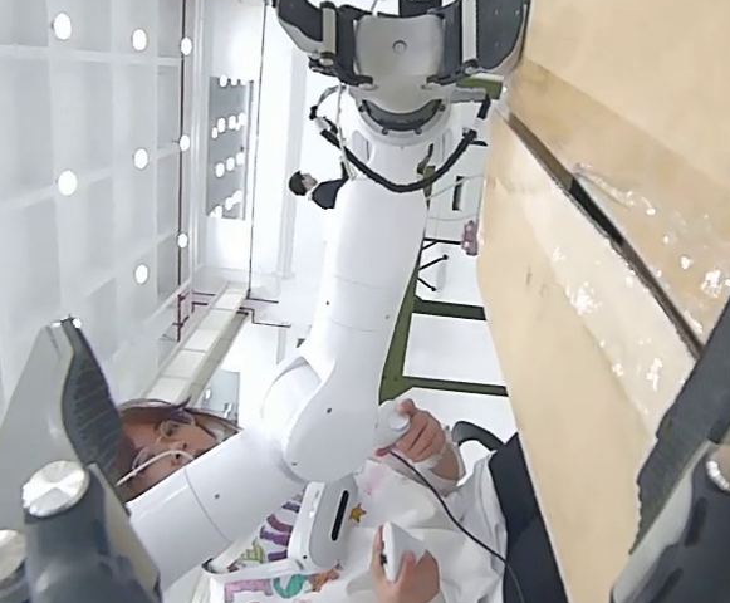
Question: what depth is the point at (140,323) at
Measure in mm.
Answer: 7231 millimeters

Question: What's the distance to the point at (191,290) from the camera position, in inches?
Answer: 300.7 inches

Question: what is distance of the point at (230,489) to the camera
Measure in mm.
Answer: 590 millimeters

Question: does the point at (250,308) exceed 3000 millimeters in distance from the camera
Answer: yes

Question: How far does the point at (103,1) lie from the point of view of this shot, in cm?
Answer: 623.8 centimeters

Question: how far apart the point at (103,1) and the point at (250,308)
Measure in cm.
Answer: 361.9 centimeters

